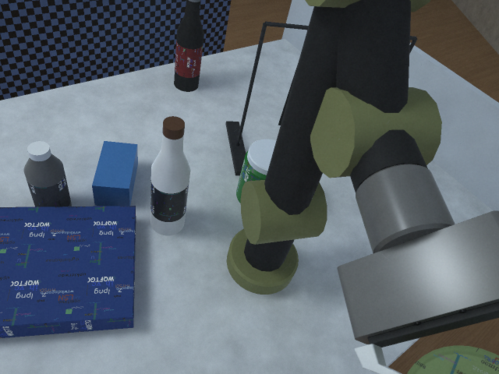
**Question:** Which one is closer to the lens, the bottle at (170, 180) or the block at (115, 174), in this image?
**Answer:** The bottle.

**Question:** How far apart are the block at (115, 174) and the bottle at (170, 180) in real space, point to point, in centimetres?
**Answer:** 15.5 cm.

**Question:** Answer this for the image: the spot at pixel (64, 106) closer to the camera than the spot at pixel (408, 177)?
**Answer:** No.

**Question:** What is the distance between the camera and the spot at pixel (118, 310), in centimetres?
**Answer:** 57.8 cm.

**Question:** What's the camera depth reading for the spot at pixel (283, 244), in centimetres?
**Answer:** 61.1 cm.

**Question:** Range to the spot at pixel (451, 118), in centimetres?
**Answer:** 92.3 cm.

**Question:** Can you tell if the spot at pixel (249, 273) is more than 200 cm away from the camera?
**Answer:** No.

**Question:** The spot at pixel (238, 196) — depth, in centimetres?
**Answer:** 78.7 cm.

